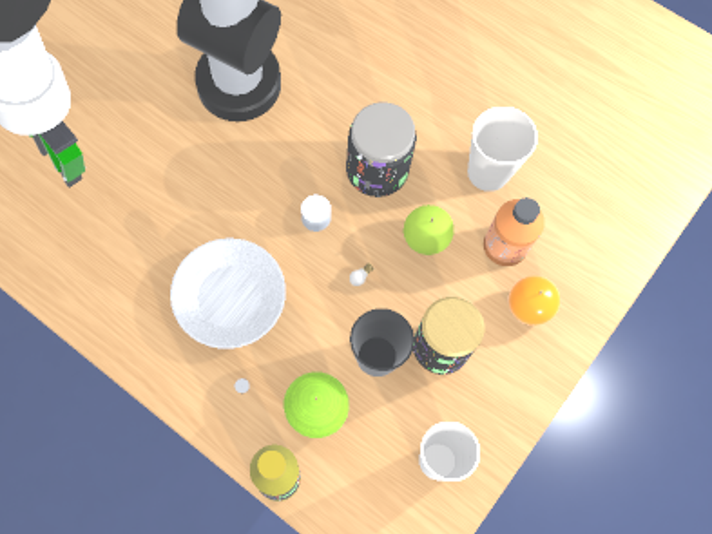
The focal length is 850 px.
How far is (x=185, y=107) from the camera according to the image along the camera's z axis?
4.001 ft

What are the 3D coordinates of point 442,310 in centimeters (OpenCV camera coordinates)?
(10.3, 5.2, 102.2)

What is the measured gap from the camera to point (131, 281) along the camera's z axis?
1131 millimetres

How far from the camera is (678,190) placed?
1208 millimetres

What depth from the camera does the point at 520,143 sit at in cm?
114.9

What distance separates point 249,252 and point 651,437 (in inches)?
41.80

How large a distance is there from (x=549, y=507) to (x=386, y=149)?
0.976m

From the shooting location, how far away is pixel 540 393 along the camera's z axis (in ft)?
3.630

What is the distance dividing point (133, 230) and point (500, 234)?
0.493m

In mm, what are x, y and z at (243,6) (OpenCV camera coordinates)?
(-136, -316, 1025)

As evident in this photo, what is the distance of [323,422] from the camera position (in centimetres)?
101.6

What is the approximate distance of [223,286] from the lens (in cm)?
113.0

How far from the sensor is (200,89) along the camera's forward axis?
1.191 meters

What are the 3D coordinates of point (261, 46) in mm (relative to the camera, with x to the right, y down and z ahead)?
(-122, -285, 1092)

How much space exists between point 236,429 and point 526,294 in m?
0.405

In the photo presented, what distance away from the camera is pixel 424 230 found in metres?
1.109
